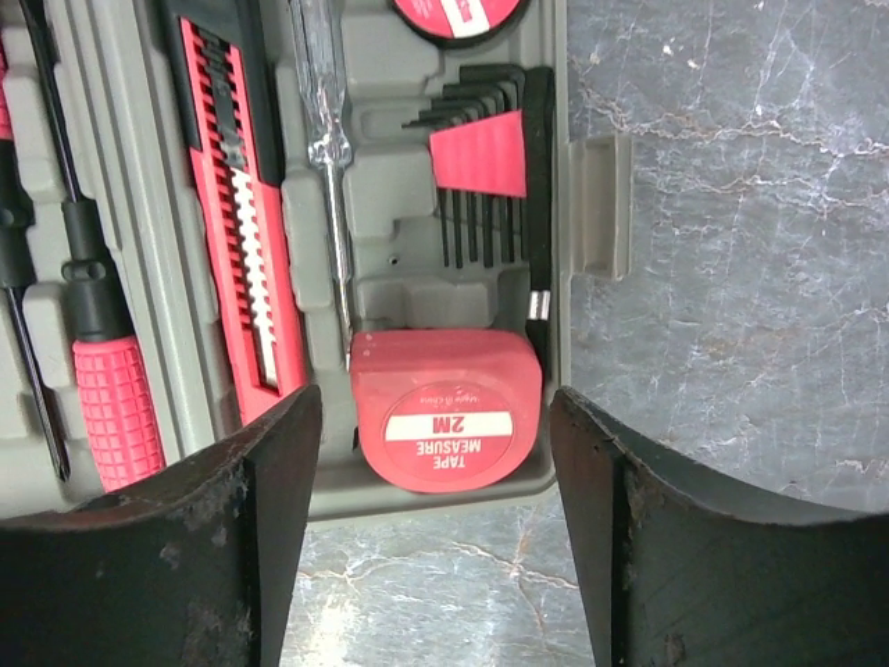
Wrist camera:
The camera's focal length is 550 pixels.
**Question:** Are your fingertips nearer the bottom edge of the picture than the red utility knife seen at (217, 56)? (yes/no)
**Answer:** Yes

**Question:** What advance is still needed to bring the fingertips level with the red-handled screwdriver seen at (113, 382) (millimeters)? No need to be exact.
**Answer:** Approx. 17 mm

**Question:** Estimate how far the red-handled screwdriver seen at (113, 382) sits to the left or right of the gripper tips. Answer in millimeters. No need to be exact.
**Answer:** 102 mm left

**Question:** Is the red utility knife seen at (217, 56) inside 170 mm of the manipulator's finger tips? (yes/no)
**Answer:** Yes

